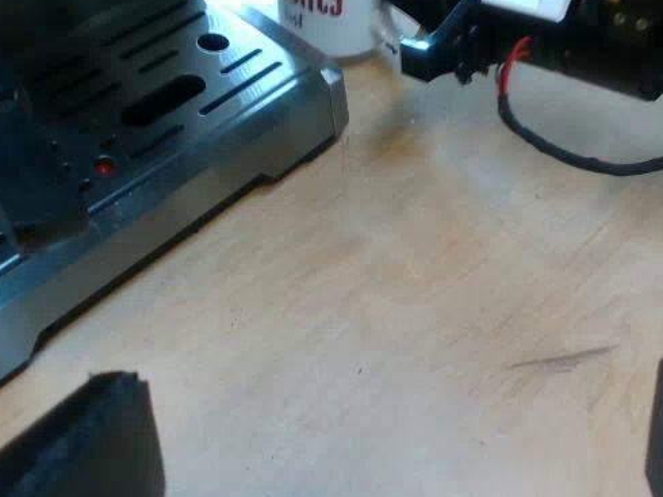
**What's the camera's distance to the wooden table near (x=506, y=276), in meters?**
Maybe 0.478 m.

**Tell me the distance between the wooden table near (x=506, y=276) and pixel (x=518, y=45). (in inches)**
Roughly 5.2 in.

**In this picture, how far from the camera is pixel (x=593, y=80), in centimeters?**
Roughly 42.5 cm.

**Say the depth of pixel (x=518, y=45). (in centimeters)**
Somewhere near 43.5 cm.

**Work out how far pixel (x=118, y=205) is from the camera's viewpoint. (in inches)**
Pixel (x=118, y=205) sits about 16.1 in away.

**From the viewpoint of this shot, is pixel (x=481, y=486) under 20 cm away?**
No.

